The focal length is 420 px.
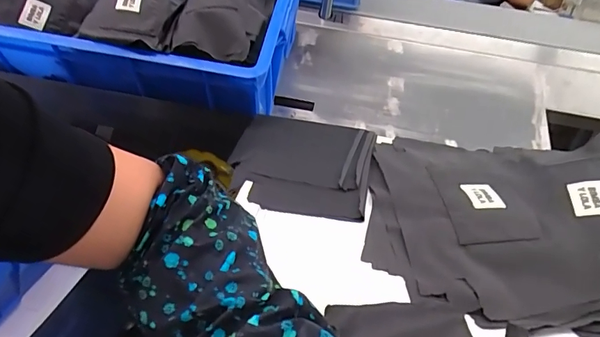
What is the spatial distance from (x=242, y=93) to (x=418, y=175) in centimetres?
27.9

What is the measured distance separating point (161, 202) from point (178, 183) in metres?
0.03

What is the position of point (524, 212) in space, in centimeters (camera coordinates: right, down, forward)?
(24.4, 4.8, 46.2)

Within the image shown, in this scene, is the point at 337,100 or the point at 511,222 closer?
the point at 511,222

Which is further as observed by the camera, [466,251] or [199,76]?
[199,76]

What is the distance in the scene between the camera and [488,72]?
34.06 inches

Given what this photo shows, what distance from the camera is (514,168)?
1.777ft

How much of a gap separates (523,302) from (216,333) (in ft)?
0.94

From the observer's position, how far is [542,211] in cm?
46.0

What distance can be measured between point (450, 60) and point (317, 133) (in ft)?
1.36

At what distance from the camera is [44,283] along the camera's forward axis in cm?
73.0

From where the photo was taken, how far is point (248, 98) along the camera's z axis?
63.5 cm

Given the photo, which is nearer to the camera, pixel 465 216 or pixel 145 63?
pixel 465 216

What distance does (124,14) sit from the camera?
25.46 inches

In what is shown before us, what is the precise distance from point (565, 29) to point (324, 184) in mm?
1033

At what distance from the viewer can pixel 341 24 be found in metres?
0.92

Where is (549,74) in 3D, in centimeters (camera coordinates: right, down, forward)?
(52.0, -19.7, 88.6)

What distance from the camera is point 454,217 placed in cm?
46.1

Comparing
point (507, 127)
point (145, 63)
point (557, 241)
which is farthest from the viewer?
point (507, 127)

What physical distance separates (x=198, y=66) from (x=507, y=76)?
632 millimetres

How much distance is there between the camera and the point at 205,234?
31.9 centimetres

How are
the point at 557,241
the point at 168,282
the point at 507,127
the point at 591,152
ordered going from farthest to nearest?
the point at 507,127
the point at 591,152
the point at 557,241
the point at 168,282

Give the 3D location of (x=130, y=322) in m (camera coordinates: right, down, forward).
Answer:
(-0.442, 0.402, 1.107)
